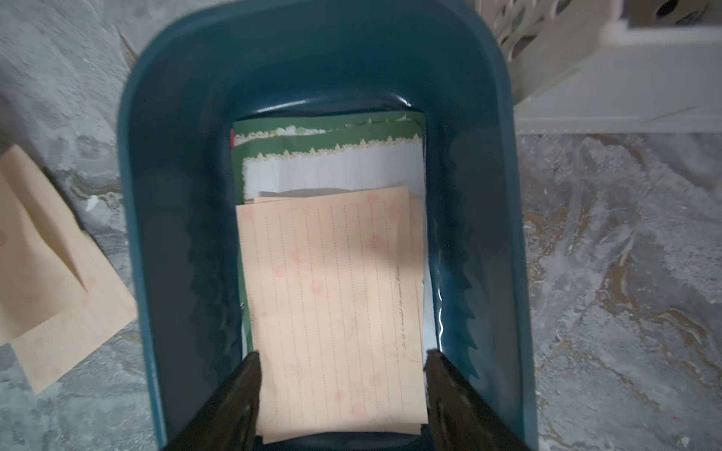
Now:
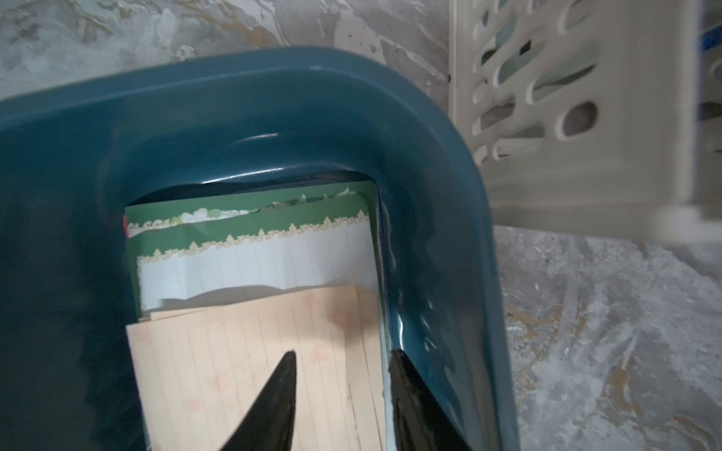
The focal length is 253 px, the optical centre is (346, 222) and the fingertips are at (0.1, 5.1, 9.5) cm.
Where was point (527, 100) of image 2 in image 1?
[533, 5]
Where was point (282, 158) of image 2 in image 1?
[353, 86]
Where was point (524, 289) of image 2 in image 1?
[534, 193]
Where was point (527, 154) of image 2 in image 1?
[531, 43]
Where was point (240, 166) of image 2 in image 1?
[321, 91]
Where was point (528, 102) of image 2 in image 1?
[533, 6]
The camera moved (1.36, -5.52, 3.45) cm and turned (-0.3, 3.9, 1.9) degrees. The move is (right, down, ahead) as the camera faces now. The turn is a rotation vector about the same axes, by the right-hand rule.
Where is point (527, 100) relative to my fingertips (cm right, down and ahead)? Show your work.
In image 1: (533, 5)
Lens distortion: small, but non-square pixels can throw off triangulation
Depth ≈ 7.8 cm
Right of the camera ≈ 5.7 cm
Down from the camera ≈ -3.5 cm
Offset = (right, down, depth) - fingertips = (5.7, -3.5, 7.8) - (0.1, 5.1, 9.5) = (5.6, -8.6, -1.7) cm
Would closing now pinch that exact spot? no
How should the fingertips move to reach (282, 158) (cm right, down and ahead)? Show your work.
In image 1: (353, 86)
Lens distortion: small, but non-square pixels can throw off triangulation
Depth ≈ 12.1 cm
Right of the camera ≈ -3.1 cm
Down from the camera ≈ -2.9 cm
Offset = (right, down, depth) - fingertips = (-3.1, -2.9, 12.1) - (0.1, 5.1, 9.5) = (-3.2, -8.0, 2.6) cm
Would closing now pinch that exact spot? no
